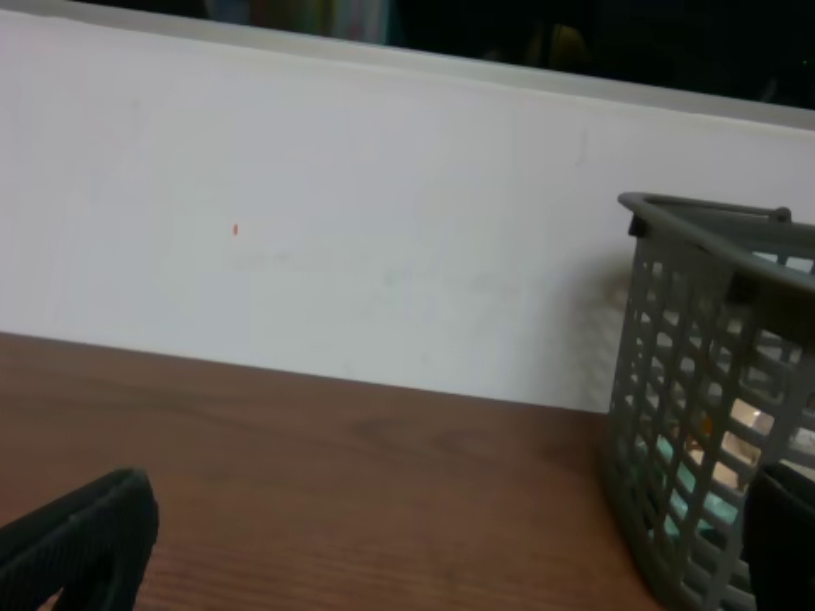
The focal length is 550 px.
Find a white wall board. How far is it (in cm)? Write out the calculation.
Location: (418, 270)
Opposite edges: (385, 382), (427, 77)
Size in the image = sqrt((427 - 385)^2 + (382 - 77)^2) = 308 px
Physical size: about 35.1 cm
Depth = focal length * physical size / size in the image = 550 * 35.1 / 308 = 62.7 cm
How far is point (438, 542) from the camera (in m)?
0.446
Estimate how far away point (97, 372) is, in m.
0.616
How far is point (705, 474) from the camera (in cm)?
34.3
